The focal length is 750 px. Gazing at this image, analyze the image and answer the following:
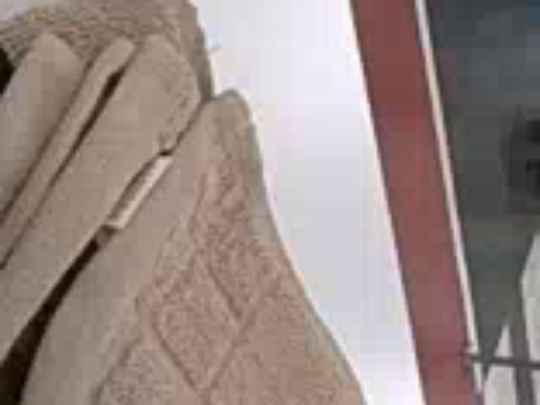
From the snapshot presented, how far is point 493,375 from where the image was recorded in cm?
369.6

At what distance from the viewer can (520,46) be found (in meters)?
4.09

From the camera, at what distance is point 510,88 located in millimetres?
3920

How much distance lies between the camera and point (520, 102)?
4.10 metres

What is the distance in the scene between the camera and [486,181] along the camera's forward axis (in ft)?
11.79

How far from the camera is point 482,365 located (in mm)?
3451
